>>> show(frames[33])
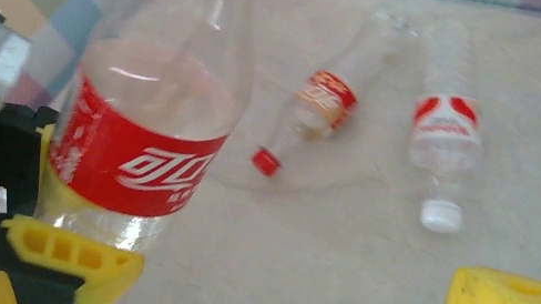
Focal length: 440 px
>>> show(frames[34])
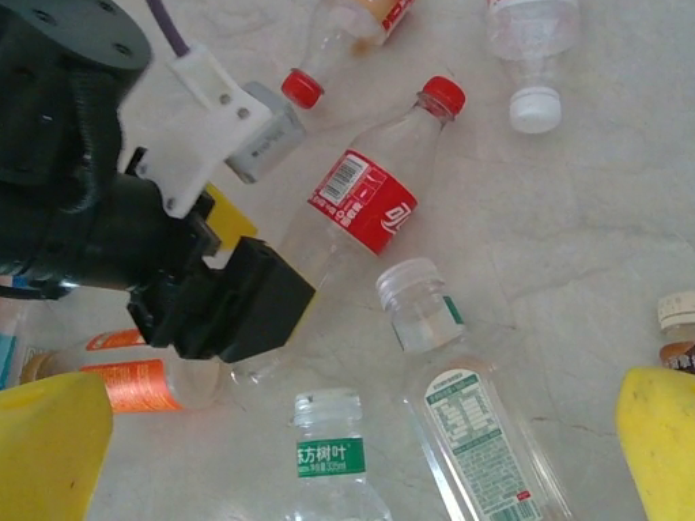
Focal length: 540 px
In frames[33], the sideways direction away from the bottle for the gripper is right.
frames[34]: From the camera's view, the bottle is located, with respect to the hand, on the right.
